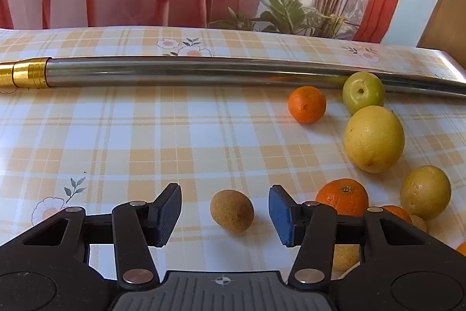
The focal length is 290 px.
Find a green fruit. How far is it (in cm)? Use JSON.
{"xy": [362, 91], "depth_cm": 26.5}
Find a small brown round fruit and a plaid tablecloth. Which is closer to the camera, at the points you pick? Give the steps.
Small brown round fruit: at (232, 211), depth ≈ 17.4 cm
Plaid tablecloth: at (72, 138), depth ≈ 21.9 cm
Depths: 17.4 < 21.9
Closer to the camera: small brown round fruit
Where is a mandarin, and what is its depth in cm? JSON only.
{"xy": [343, 196], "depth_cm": 18.0}
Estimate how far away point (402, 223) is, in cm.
7.9
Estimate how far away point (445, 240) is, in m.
0.188
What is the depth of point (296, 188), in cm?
21.6
